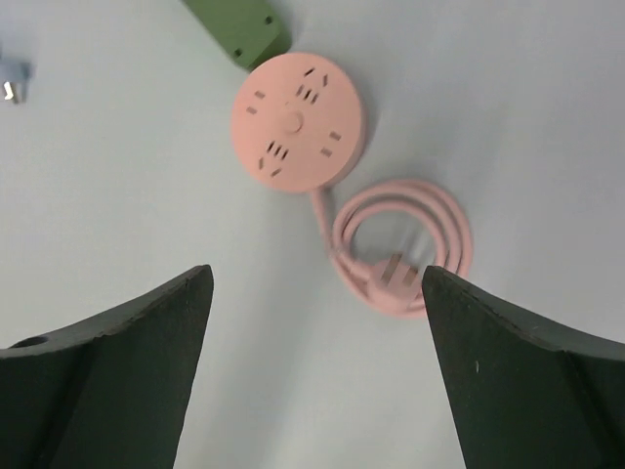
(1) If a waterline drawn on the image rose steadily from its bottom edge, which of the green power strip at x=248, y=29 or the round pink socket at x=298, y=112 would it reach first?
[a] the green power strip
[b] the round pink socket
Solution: [b] the round pink socket
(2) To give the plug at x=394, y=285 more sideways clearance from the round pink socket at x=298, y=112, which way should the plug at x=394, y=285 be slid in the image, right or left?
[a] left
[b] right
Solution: [b] right
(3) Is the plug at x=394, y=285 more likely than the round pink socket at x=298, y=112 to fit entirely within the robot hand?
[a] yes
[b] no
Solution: [a] yes
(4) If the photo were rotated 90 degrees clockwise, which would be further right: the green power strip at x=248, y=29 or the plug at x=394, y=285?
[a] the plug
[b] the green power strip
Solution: [b] the green power strip
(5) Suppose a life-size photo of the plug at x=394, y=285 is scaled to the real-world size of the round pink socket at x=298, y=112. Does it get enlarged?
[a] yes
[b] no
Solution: [a] yes
